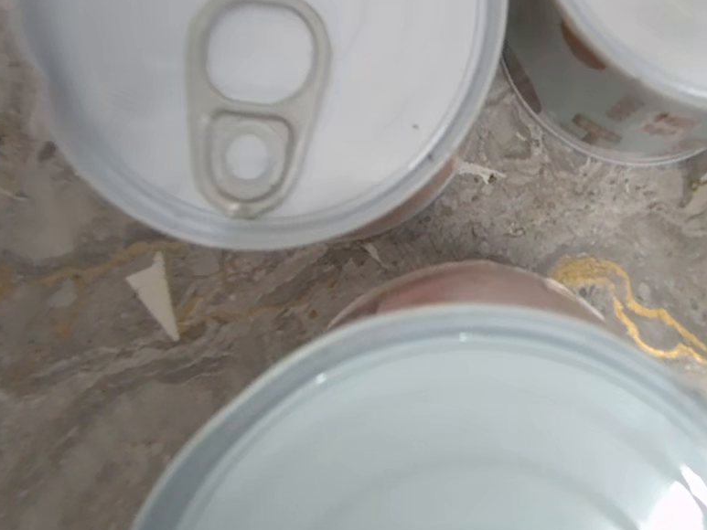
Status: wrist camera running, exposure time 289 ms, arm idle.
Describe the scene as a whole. The camera looks down closely at pale-topped metal cans standing on a grey-brown marbled surface with gold veins. The can at the upper left has a ring-pull tab on top, and all of the cans are cut off by the photo's edges.
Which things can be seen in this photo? Metal cans and small pale scraps are on a marble-patterned surface.
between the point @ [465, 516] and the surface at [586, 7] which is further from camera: the surface at [586, 7]
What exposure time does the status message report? The reported exposure time is 289 ms.
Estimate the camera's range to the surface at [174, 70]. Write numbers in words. ten centimetres
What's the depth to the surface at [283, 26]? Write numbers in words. ten centimetres
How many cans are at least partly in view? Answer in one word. Three
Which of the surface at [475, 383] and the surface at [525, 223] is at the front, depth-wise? the surface at [475, 383]
